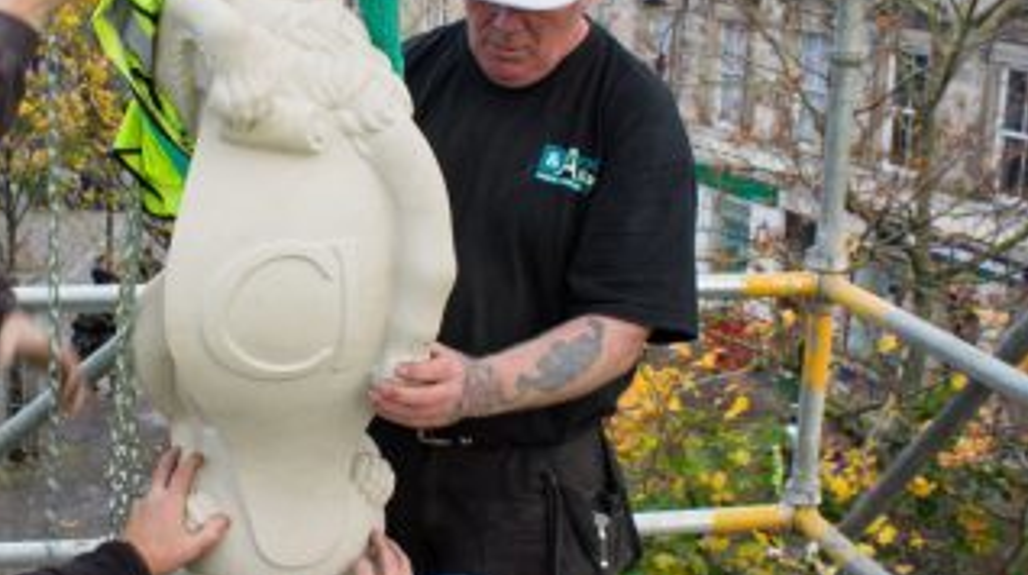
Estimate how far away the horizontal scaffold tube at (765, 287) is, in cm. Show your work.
Edge pixels: (698, 284), (817, 284)
Physical size ~ 26.3 cm
Size in the image = 817 - 698 = 119 px
Focal length ~ 1450 px
Distance from the camera = focal length * physical size / size in the image = 1450 * 26.3 / 119 = 320.5 cm
